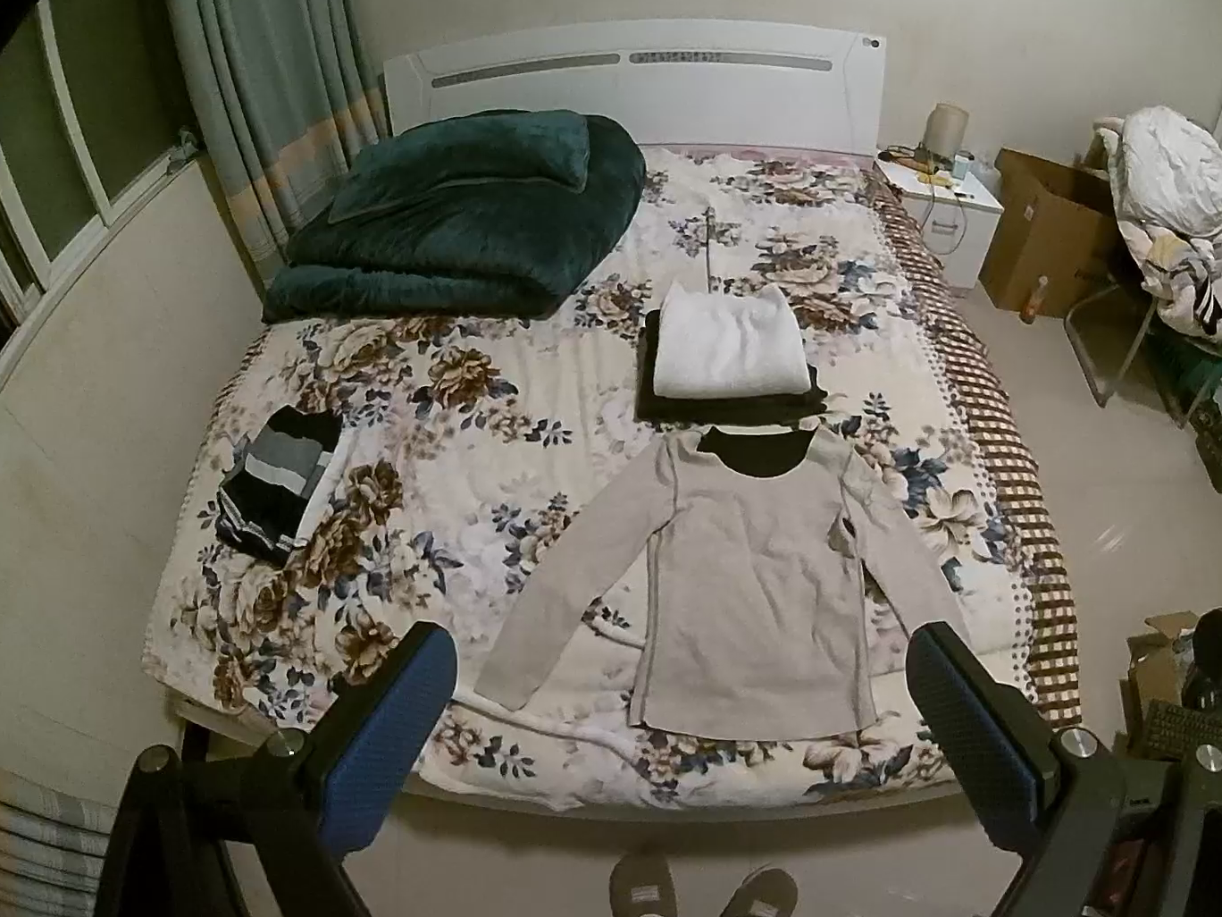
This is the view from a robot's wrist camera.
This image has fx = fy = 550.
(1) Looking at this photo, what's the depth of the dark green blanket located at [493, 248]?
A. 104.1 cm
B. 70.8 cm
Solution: A
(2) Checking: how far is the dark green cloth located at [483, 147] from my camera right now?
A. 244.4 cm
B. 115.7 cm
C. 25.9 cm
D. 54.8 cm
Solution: B
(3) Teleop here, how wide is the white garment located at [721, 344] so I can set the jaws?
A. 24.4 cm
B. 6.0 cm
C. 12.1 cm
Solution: A
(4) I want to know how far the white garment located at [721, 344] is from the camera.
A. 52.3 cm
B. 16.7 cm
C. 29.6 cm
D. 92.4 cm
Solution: D
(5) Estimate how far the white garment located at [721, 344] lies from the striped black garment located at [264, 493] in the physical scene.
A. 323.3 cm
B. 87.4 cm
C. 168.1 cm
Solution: B
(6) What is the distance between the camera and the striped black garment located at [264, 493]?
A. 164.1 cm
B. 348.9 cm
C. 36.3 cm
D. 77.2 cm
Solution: D
